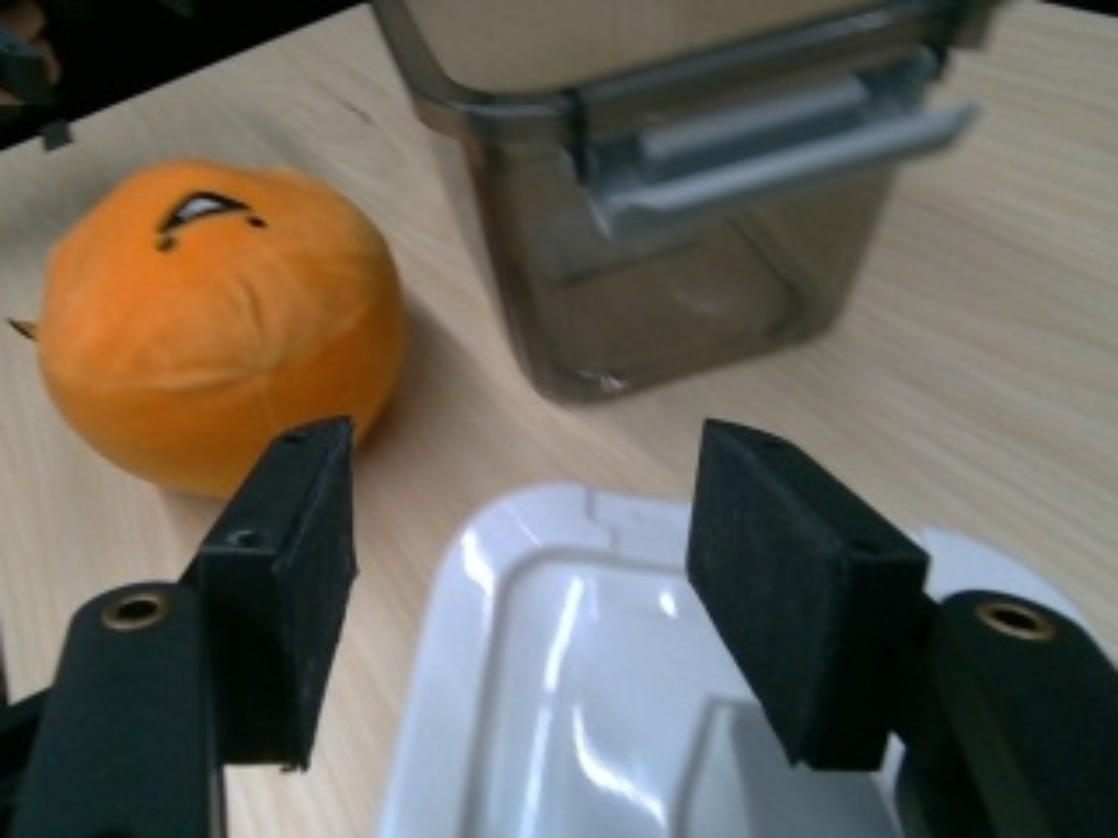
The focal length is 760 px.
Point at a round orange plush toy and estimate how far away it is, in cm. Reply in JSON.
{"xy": [221, 336], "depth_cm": 21.2}
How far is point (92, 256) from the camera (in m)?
0.238
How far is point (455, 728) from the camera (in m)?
0.171
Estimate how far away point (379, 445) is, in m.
0.293
